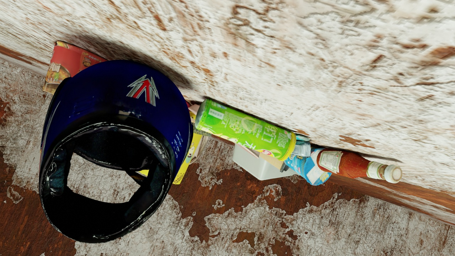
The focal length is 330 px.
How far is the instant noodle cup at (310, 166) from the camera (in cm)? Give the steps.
Opposite edges: (284, 161), (323, 148)
Actual size across the view ≈ 10.9 cm
Size in the image = sqrt((323 - 284)^2 + (161 - 148)^2) = 41 px
Depth = focal length * actual size / size in the image = 330 * 10.9 / 41 = 87.7 cm
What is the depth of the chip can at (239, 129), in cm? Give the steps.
Opposite edges: (197, 111), (294, 148)
Actual size across the view ≈ 22.9 cm
Size in the image = sqrt((294 - 197)^2 + (148 - 111)^2) = 104 px
Depth = focal length * actual size / size in the image = 330 * 22.9 / 104 = 72.7 cm
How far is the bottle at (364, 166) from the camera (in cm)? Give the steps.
Opposite edges: (316, 156), (401, 177)
Actual size across the view ≈ 18.8 cm
Size in the image = sqrt((401 - 316)^2 + (177 - 156)^2) = 88 px
Depth = focal length * actual size / size in the image = 330 * 18.8 / 88 = 70.5 cm
